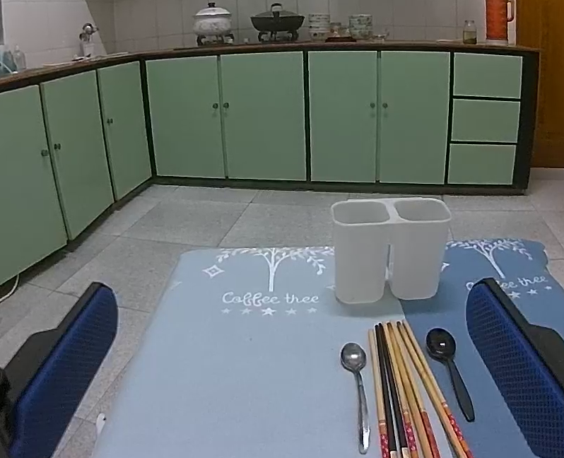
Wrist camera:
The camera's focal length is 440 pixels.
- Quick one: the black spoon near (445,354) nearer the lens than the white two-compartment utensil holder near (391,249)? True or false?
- true
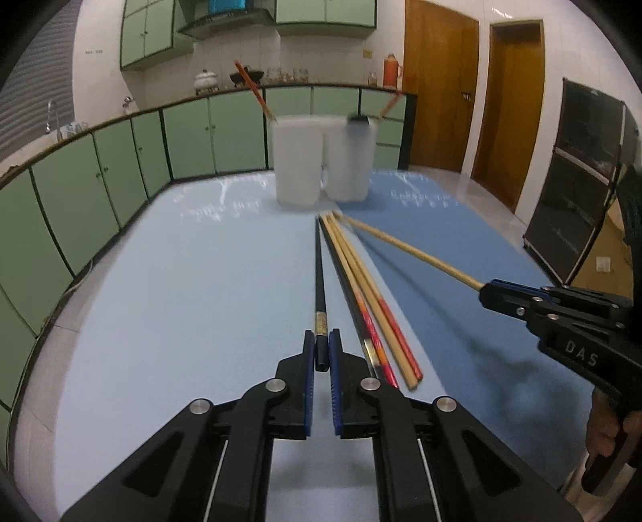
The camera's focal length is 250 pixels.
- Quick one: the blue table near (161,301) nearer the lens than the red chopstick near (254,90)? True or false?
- true
